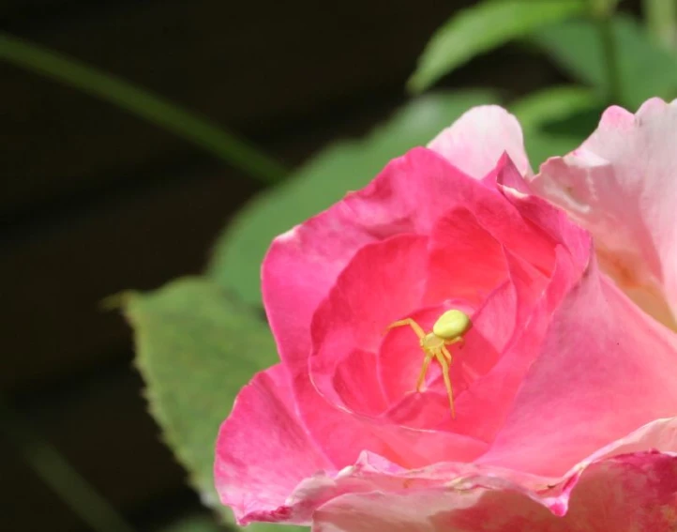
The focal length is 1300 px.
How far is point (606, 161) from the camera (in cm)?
17.0
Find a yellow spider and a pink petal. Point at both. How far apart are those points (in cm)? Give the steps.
Yellow spider: pixel (439, 343), depth: about 16.9 cm
Pink petal: pixel (263, 449), depth: about 17.4 cm
Offset in the image plane: about 2.7 cm
Depth offset = 17.4 - 16.9 = 0.5 cm
Total distance = sqrt(offset in the image plane^2 + depth offset^2) = sqrt(2.7^2 + 0.5^2) = 2.7 cm
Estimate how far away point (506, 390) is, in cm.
16.5
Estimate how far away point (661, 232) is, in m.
0.171
